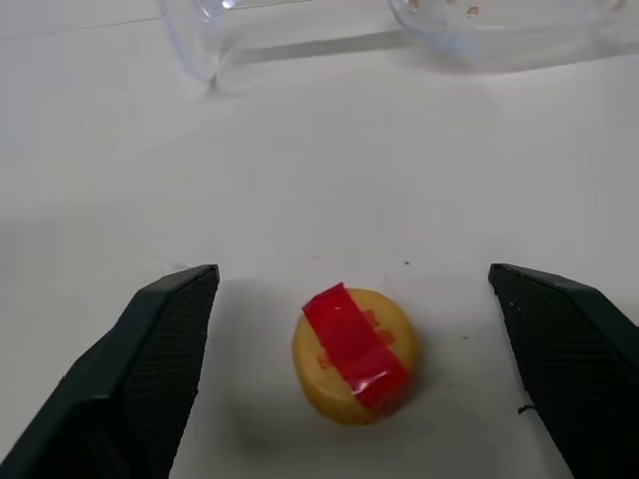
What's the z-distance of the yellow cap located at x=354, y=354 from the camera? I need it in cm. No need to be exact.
8

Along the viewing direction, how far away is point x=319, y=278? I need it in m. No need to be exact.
0.11

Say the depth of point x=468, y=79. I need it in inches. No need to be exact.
6

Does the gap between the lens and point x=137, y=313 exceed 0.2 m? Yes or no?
no

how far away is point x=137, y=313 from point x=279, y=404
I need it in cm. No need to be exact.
4

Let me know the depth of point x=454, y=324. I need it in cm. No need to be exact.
10

